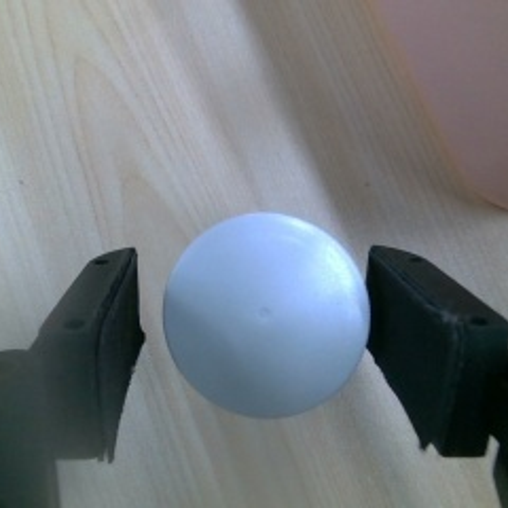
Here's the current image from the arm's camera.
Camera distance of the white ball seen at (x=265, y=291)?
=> That's 0.083 meters.
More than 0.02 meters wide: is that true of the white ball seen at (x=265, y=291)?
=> Yes.
